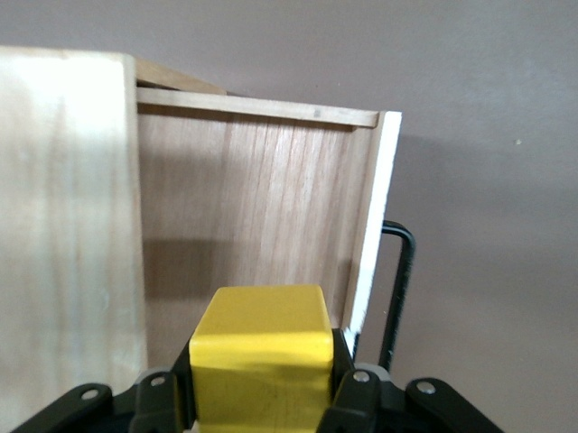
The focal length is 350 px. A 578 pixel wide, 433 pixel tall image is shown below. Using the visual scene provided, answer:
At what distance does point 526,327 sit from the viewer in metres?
0.408

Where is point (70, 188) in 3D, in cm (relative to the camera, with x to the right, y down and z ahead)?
(-12.6, -1.7, 19.9)

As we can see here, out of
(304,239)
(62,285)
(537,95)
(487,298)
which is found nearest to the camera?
(62,285)

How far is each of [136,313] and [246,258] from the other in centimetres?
8.6

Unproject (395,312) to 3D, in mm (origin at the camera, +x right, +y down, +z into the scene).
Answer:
(79, 72, 265)

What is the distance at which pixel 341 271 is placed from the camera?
256 millimetres

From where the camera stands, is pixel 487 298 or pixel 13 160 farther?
pixel 487 298

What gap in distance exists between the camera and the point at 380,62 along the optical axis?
1.168ft

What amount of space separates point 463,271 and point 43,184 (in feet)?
1.325

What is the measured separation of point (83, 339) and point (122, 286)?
4.9 centimetres

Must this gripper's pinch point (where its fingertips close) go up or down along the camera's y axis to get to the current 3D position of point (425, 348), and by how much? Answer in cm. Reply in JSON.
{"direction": "down", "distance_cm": 10.2}

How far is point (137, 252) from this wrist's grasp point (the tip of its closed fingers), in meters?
0.102

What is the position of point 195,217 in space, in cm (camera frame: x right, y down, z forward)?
(-7.2, 0.0, 26.3)

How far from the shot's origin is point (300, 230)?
26.5cm

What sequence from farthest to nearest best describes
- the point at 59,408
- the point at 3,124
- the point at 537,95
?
the point at 537,95 > the point at 3,124 > the point at 59,408

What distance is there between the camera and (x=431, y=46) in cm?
34.8

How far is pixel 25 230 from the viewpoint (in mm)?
206

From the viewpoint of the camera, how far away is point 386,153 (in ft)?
0.663

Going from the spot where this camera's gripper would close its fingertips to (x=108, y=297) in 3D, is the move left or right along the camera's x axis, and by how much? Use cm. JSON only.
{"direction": "left", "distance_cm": 10.2}

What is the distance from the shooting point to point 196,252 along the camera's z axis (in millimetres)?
270

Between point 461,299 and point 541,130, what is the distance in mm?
202

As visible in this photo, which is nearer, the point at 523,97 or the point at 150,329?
the point at 150,329

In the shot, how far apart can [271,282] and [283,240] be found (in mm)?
36

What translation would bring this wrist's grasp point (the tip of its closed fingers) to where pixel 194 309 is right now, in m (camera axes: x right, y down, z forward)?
(-0.067, 0.014, 0.117)

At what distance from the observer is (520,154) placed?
363 mm

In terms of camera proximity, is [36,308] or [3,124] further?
[36,308]

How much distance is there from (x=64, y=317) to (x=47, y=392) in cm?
6.0
